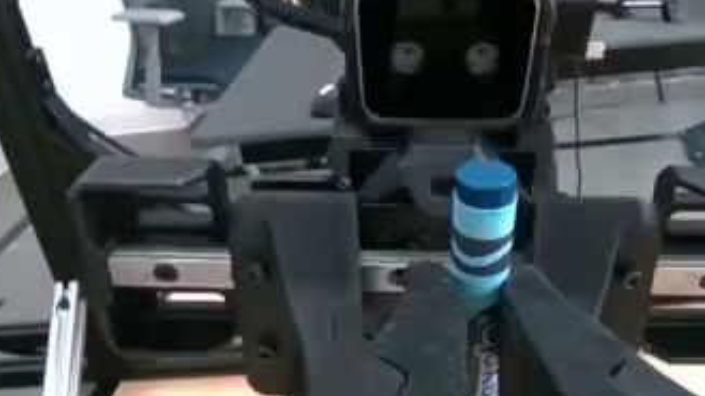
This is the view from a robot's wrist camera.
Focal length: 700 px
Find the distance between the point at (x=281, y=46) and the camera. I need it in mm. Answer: 1343
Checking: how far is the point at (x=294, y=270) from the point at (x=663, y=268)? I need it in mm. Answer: 93
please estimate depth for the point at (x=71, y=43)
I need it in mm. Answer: 3103
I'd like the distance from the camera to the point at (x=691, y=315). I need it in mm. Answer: 185
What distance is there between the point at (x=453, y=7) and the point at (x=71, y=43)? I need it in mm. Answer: 3250
